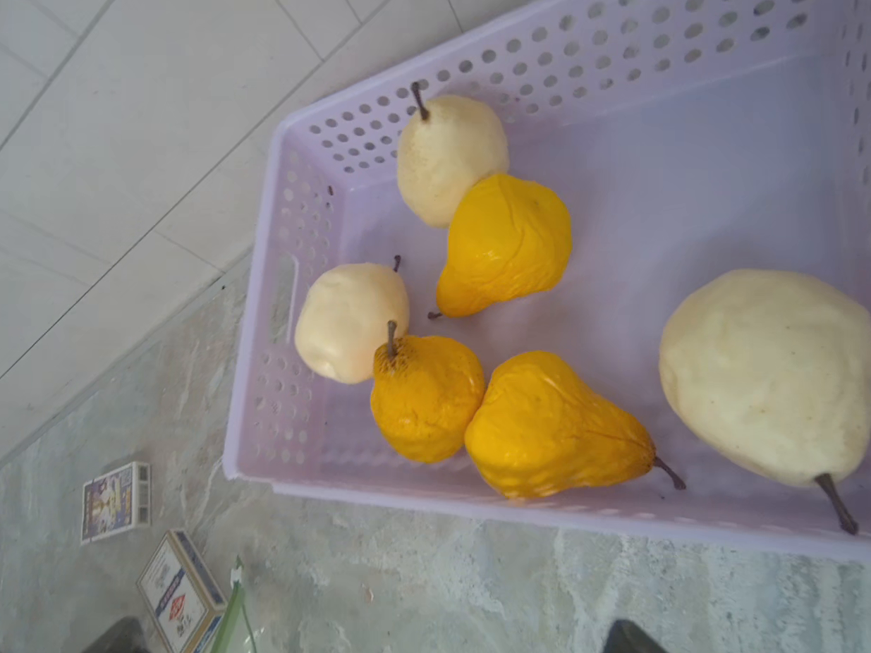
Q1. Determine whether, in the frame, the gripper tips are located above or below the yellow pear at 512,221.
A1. Below

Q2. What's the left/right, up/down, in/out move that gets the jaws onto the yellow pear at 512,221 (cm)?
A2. Right by 7.3 cm, up by 4.0 cm, forward by 19.8 cm

